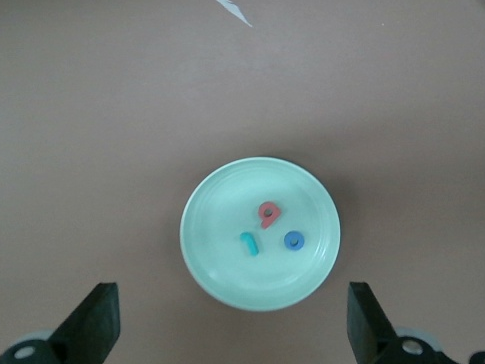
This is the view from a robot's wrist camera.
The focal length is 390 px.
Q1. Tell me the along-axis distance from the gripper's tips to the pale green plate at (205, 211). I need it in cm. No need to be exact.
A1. Around 32 cm

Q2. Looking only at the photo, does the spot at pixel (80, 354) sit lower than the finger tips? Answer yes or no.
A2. Yes

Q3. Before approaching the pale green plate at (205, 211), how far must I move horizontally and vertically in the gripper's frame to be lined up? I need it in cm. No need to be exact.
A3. 6 cm to the left and 5 cm down

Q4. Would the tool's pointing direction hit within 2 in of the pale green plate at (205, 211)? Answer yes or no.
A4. No

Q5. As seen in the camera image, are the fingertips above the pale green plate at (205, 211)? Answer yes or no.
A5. No

